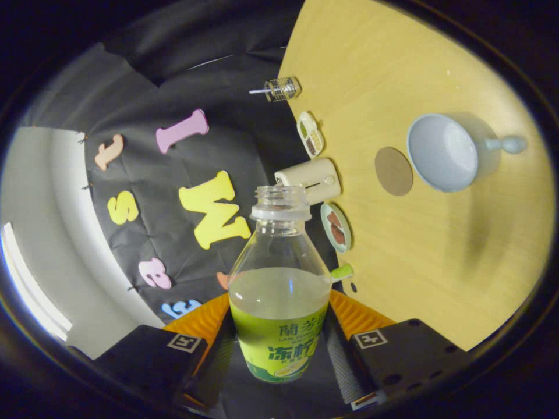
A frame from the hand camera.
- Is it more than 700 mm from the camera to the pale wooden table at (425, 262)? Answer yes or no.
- no
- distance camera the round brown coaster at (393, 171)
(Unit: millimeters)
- Its depth is about 340 mm.
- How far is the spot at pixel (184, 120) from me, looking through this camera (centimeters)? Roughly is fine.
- That's 74 cm.
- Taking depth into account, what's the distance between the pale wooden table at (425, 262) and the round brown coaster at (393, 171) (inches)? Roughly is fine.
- 9 in or so.
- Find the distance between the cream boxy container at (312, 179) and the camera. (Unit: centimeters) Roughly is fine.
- Around 52 cm.
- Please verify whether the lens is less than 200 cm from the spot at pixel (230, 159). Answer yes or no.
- yes
